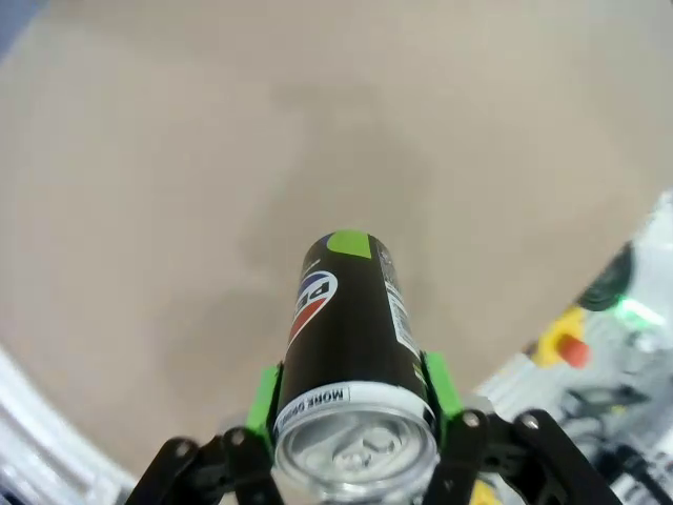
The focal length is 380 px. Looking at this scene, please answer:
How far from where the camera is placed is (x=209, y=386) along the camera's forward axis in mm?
337

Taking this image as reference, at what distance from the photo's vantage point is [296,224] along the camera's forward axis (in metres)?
0.30

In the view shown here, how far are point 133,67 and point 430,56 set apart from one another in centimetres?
25.1

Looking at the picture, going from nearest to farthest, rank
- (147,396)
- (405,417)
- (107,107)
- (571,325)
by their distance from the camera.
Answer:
(405,417) < (107,107) < (147,396) < (571,325)

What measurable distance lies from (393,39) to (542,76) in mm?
146

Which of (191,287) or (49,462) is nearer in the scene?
(191,287)

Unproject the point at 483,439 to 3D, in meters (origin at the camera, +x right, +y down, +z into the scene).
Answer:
(0.039, 0.046, 0.094)

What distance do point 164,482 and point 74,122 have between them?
317 millimetres

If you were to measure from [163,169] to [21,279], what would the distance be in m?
0.20

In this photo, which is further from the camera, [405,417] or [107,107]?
[107,107]

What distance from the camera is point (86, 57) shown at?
0.24 meters

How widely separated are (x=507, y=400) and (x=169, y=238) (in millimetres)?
537

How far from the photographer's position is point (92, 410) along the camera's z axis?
33.3 centimetres

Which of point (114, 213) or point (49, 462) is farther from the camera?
point (49, 462)

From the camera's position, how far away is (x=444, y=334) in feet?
1.14

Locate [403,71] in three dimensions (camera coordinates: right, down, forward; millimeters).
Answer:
(48, -165, 281)

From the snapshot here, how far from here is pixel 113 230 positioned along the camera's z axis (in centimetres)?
28.7

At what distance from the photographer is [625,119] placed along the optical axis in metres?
0.31

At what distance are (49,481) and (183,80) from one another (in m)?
0.53

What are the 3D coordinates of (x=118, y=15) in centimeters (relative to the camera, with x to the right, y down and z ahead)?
(-19.7, -22.4, 23.6)

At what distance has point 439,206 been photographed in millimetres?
314

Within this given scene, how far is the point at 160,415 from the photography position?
341 millimetres

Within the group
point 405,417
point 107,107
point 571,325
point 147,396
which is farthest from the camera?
point 571,325
